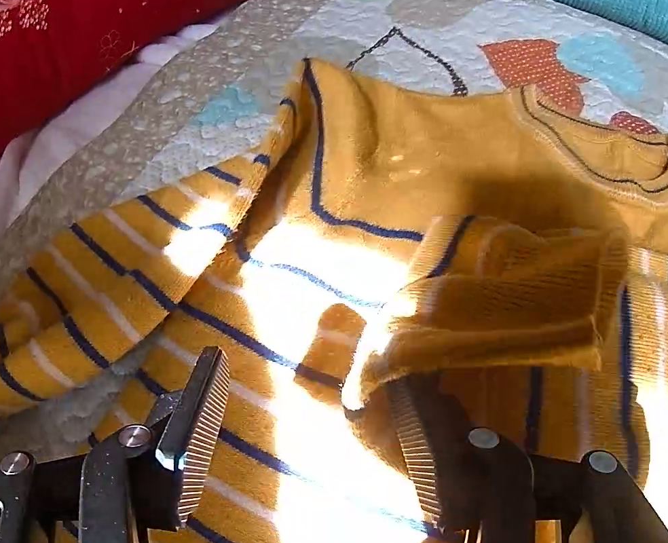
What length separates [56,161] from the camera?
0.982 feet

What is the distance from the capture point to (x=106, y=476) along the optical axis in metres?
0.063

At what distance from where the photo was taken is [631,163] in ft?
0.714

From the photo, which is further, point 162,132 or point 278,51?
point 278,51

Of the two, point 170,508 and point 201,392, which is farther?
point 201,392

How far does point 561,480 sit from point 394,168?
0.641ft

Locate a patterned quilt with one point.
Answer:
[381, 5]

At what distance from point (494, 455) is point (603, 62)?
37.9 centimetres

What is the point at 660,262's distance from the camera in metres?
0.158

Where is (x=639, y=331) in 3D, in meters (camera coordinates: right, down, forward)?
(0.132, 0.028, 0.143)

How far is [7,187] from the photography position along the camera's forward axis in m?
0.286

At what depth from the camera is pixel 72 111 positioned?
13.66 inches

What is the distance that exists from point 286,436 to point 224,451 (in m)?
0.027

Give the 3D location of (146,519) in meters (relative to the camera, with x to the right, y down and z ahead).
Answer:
(-0.033, 0.046, 0.061)

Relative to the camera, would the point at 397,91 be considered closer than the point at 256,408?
No

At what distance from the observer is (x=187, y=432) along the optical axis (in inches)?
3.12

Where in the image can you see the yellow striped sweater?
(381, 161)

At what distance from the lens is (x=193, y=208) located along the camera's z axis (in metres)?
0.227

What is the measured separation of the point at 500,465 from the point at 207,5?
0.512 m

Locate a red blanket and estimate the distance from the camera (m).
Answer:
(55, 5), 0.278 m
